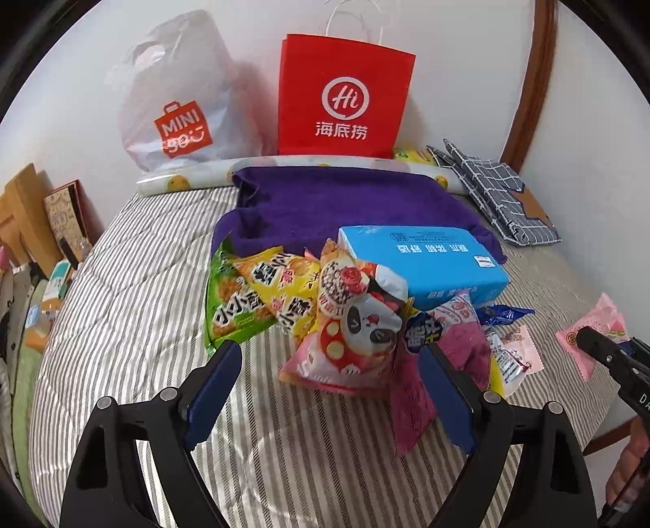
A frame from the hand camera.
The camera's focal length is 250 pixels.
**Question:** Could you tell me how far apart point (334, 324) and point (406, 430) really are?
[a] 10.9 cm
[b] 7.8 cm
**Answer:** [b]

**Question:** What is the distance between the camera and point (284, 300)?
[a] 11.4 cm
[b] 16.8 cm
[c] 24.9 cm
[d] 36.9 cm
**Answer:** [b]

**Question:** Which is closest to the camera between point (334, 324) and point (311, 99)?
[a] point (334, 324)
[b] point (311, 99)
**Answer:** [a]

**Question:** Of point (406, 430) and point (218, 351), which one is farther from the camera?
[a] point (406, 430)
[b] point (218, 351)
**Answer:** [a]

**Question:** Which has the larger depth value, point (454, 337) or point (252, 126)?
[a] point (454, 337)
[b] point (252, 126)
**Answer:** [b]

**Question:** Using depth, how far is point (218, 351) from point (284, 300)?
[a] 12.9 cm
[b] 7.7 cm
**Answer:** [b]

